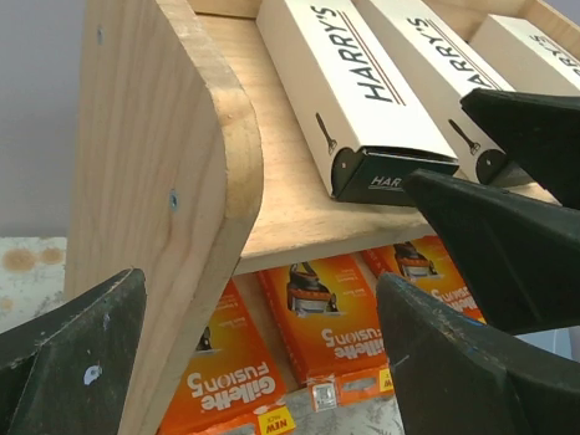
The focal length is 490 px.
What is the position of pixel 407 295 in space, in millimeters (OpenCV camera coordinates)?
(29, 19, 122)

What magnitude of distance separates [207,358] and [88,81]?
0.690ft

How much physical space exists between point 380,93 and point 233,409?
23.6 centimetres

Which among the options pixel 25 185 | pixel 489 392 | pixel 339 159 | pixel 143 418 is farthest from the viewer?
pixel 25 185

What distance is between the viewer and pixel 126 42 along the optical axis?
0.23 meters

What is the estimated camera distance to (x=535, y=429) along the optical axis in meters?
0.06

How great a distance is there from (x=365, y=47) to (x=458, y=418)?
0.763 ft

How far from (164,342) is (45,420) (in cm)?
15.5

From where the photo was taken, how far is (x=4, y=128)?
52.7 cm

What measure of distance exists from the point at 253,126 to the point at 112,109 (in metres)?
0.13

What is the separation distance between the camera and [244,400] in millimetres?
349

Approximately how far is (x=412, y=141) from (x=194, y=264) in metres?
0.11

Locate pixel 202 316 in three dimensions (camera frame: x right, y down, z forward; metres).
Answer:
(-0.039, 0.044, 0.215)

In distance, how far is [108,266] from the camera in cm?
30.8

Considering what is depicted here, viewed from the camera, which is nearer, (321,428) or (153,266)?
(153,266)

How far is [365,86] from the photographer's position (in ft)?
0.81

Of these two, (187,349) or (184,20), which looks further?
(187,349)

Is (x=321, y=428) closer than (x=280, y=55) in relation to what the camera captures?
No

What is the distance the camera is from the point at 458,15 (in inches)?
16.80

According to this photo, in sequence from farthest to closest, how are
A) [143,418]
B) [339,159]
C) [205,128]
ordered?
[143,418], [339,159], [205,128]

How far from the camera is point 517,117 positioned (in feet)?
0.81

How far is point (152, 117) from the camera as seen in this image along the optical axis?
0.685ft

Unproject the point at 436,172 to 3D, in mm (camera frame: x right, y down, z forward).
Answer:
(62, -19, 210)
